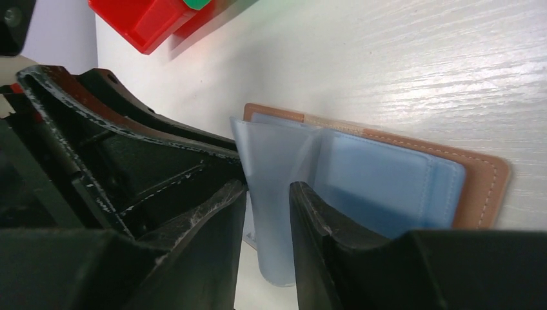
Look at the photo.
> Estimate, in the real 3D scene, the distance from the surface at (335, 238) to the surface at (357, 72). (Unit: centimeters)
10.0 cm.
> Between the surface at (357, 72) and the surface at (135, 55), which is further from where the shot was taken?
The surface at (135, 55).
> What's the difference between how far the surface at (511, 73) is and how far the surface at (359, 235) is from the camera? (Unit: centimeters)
2.2 cm.
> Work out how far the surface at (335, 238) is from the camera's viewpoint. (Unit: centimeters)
7.2 cm.
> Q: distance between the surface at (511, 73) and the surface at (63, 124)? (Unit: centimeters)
18.5 cm.
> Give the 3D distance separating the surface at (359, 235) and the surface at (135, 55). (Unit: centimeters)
44.2 cm.
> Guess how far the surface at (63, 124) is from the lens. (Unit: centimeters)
12.8 cm.
